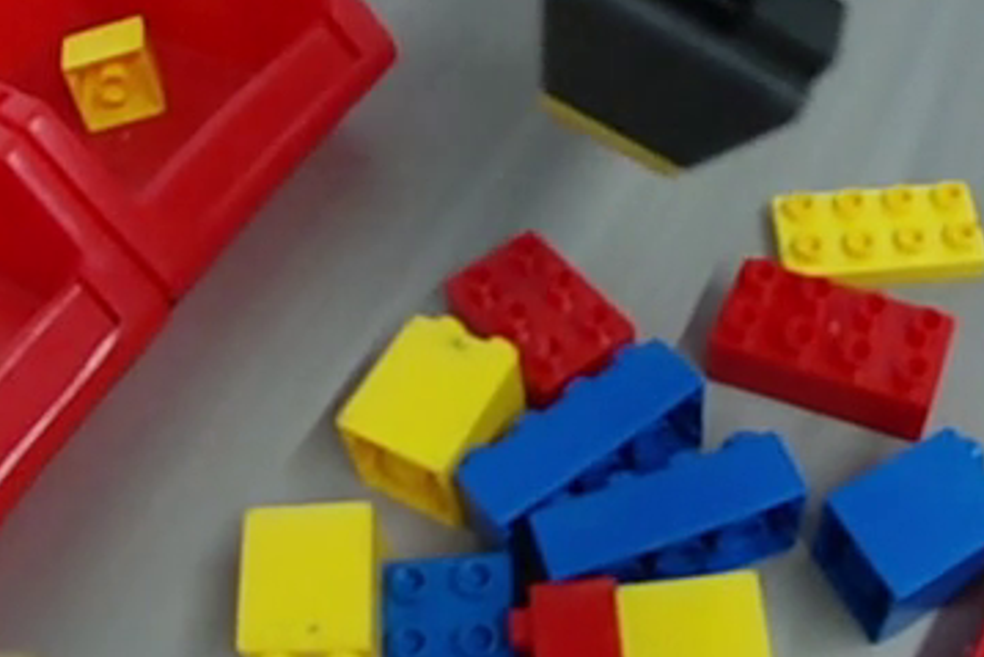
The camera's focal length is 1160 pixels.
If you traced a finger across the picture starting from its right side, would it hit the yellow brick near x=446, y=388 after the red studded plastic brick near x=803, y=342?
yes
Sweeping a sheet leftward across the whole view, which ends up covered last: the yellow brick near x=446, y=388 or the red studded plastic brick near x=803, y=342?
the yellow brick
